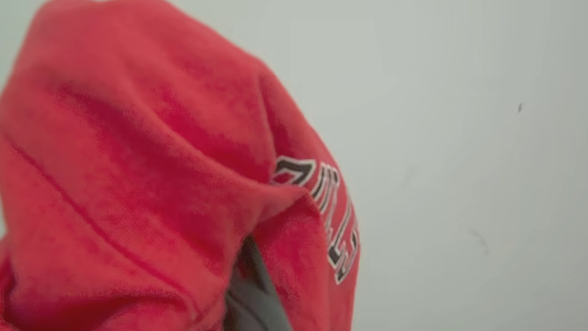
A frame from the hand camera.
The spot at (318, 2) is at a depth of 55.3 cm.
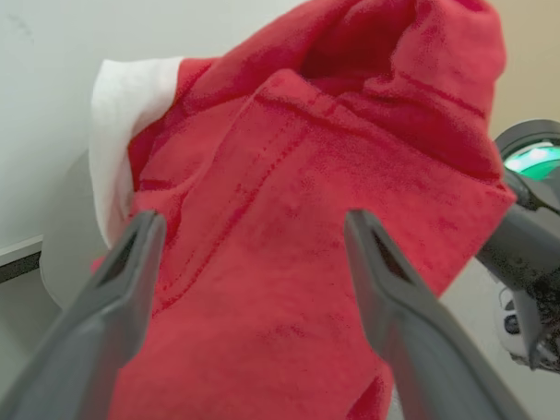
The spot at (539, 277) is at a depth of 16.0 cm.
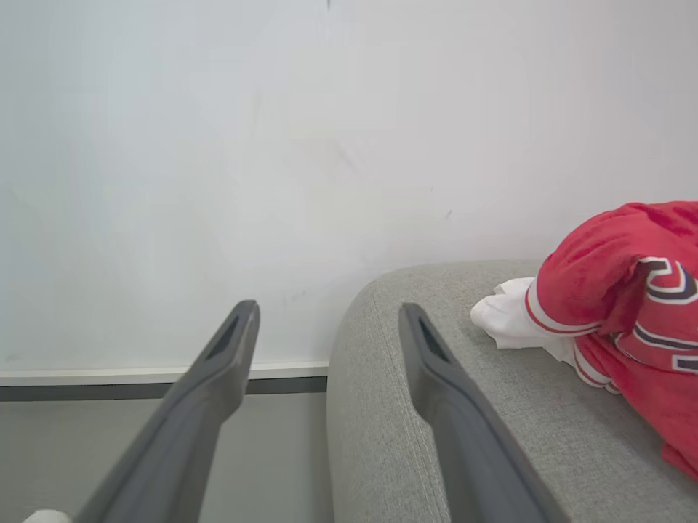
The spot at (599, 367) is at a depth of 20.7 cm.
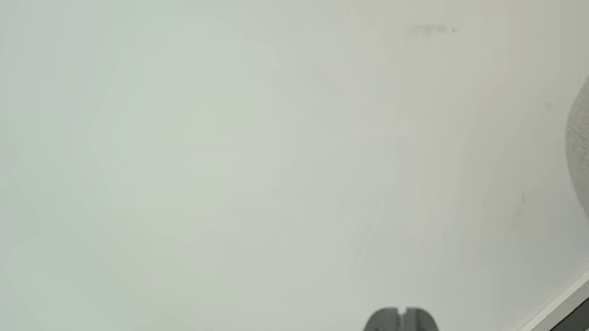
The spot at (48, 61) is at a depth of 59.2 cm.
